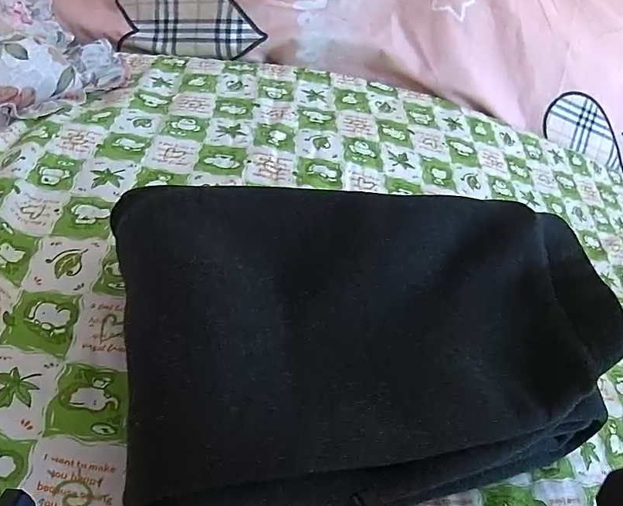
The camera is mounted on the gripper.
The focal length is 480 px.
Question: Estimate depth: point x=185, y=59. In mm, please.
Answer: around 522mm

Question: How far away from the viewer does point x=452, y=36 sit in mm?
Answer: around 535mm

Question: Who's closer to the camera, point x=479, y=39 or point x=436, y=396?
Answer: point x=436, y=396

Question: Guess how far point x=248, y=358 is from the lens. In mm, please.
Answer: around 151mm

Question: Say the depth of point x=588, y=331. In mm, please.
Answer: around 204mm

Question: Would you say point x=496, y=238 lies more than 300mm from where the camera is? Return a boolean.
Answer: false

